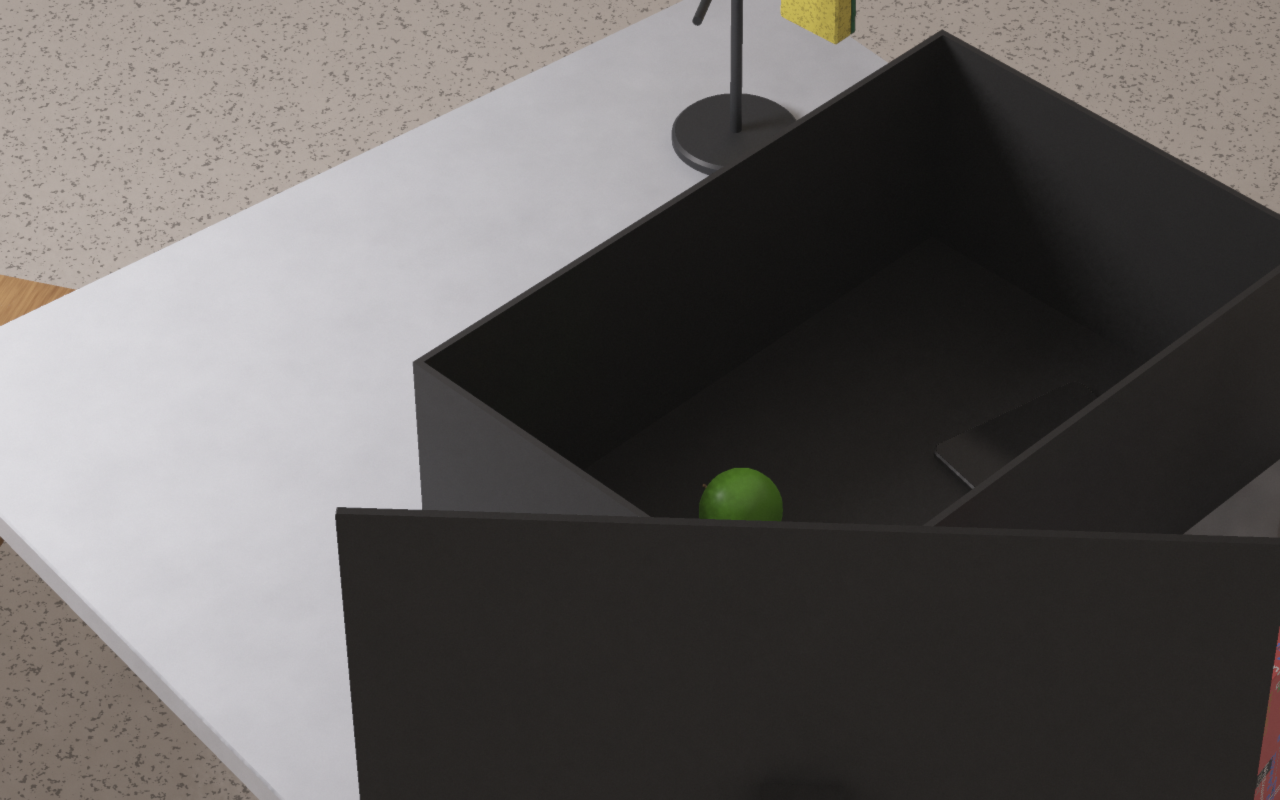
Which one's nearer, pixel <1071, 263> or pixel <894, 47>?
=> pixel <1071, 263>
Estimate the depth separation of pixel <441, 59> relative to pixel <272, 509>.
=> 1.51 m
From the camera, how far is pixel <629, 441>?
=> 3.04 m
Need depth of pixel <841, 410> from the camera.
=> 3.07 m
